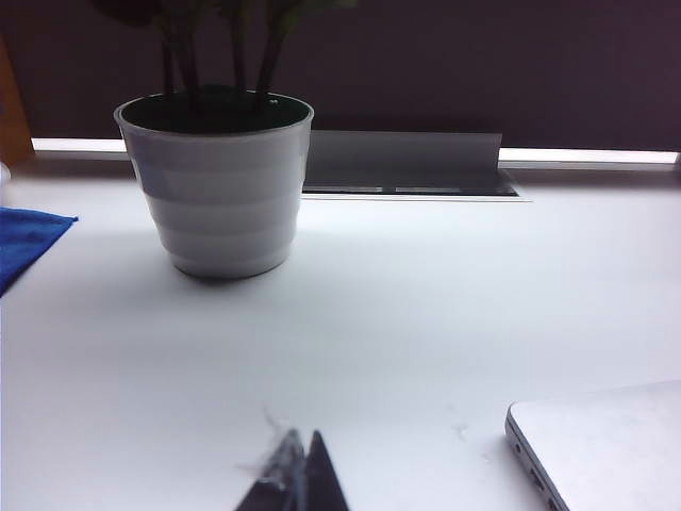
* **the white plant pot seen at x=220, y=192 left-right relation to gripper:** left
* **the potted plant seen at x=218, y=151 left-right relation to gripper:** left
* **forward fingertip travel left to the white plant pot seen at x=220, y=192 (centimeters):** 28.7
